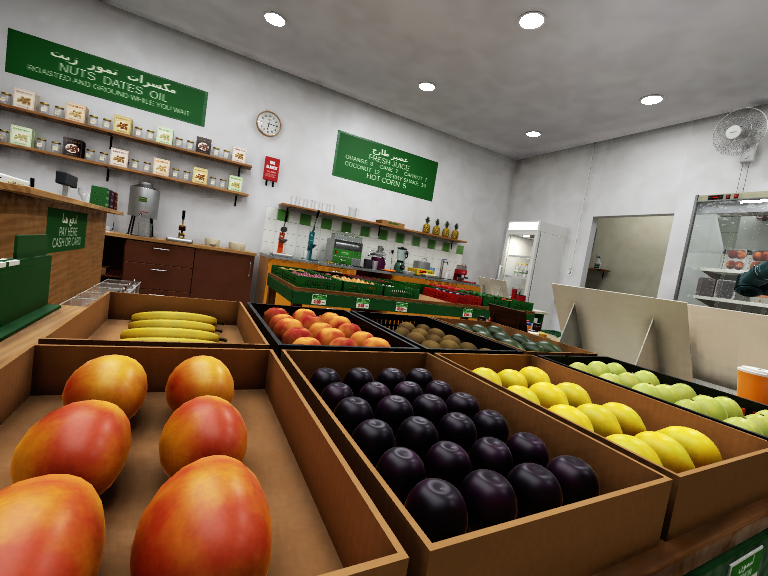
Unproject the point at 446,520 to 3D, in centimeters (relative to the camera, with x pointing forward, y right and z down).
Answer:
(28.3, 4.9, 18.2)

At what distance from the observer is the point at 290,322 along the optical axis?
82.3 centimetres

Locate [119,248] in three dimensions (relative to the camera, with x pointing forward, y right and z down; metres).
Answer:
(4.004, -2.924, -0.437)

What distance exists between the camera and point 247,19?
11.803 ft

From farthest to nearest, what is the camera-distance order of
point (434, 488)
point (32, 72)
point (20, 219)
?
point (32, 72), point (20, 219), point (434, 488)

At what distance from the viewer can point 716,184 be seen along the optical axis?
3.94 meters

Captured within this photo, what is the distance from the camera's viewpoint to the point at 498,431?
473 millimetres

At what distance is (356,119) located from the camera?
5050 millimetres

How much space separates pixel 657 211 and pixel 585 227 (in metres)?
0.91

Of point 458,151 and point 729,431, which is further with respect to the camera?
point 458,151

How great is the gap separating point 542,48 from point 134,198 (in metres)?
4.26

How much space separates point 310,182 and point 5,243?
378.2 cm

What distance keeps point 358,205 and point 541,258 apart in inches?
109.24

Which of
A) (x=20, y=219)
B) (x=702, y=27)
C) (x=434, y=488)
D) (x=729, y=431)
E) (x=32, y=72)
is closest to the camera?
(x=434, y=488)

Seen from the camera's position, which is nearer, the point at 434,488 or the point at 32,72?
the point at 434,488

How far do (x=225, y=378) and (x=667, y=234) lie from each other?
7349 millimetres

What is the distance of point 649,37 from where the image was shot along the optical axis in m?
2.99

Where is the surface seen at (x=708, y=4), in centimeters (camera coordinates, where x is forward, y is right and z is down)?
(258.3, 231.4, -202.2)

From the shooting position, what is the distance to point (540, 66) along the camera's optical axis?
3.62 m

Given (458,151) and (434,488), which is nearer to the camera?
(434,488)

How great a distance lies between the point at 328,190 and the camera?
5005 mm

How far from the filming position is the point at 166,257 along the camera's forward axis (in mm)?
3684

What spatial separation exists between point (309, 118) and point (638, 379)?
16.028 feet
